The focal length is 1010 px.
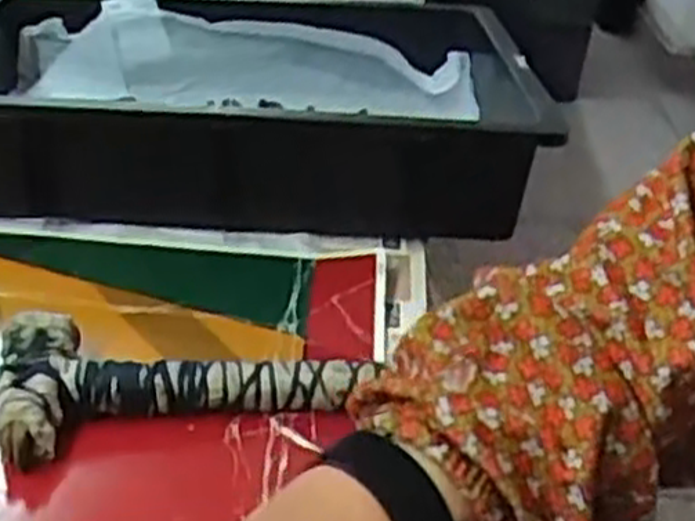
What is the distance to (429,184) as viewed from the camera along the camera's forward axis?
66.1 cm

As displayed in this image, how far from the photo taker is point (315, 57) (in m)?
0.84

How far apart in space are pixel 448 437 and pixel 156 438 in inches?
8.35

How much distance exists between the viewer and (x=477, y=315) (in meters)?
0.39

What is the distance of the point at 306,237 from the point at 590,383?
34.2cm

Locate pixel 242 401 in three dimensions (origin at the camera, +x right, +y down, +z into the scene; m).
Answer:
(-0.056, 0.075, 0.532)

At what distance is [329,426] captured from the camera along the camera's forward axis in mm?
536

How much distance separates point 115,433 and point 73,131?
215 millimetres

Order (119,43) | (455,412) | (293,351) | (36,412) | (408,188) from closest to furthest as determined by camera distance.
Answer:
(455,412)
(36,412)
(293,351)
(408,188)
(119,43)

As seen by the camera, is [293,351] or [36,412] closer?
[36,412]

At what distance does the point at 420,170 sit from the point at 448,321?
10.85 inches

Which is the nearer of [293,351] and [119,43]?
[293,351]

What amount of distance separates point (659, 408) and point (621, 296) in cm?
4.2

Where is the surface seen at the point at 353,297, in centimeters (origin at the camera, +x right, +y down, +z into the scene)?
(0.3, 2.3, 62.6)

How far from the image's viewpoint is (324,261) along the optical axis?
65.2cm

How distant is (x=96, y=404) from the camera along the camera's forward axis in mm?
513

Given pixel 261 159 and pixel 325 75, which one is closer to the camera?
pixel 261 159

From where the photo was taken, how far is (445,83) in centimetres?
84.8

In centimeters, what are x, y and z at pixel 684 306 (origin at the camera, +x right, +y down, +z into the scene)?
(12.1, 1.6, 37.9)

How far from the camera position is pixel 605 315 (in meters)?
0.38

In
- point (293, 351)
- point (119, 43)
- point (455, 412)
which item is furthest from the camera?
point (119, 43)

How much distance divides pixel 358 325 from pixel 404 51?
0.32 metres

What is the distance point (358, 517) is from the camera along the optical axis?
34.7 cm
